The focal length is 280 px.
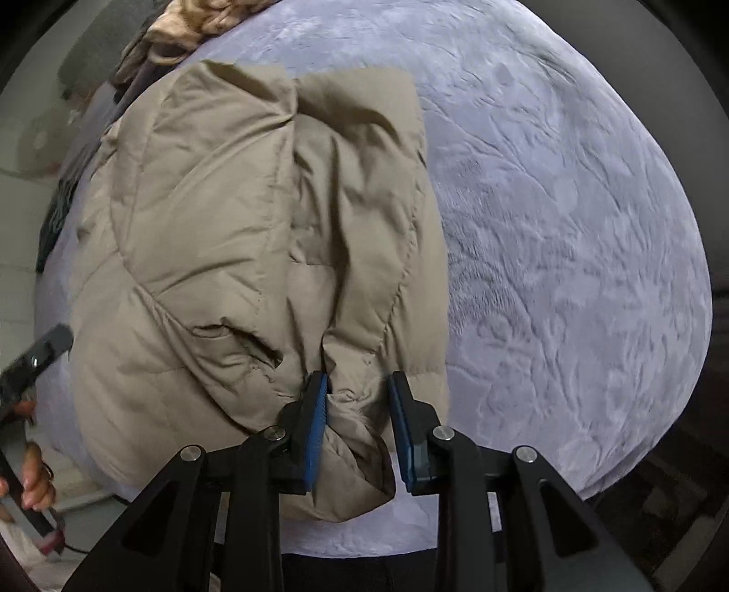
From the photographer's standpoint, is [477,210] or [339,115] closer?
[339,115]

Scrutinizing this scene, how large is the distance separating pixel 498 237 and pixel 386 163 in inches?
3.29

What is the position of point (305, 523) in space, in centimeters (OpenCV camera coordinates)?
(-3.8, 16.0, 15.6)

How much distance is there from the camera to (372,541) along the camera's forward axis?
14.5 cm

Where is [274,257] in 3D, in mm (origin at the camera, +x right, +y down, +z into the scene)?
(-38, -23, 121)

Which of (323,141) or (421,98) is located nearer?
(323,141)

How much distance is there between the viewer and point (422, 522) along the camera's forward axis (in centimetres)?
14.0

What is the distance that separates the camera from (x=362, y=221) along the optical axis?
0.12m

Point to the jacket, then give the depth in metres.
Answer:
(218, 237), 0.112 metres

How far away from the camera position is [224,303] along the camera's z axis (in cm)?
10.9

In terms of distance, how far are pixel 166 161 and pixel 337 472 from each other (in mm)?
181

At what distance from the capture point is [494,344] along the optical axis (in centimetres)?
14.7

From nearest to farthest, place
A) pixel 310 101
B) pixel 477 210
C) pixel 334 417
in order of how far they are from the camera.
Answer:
pixel 334 417 < pixel 310 101 < pixel 477 210

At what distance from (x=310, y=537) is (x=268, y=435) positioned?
0.515 ft

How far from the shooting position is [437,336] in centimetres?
13.0

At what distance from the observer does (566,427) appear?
12.5cm

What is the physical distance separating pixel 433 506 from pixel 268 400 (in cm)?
12.7

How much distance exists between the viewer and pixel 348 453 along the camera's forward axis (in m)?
0.10
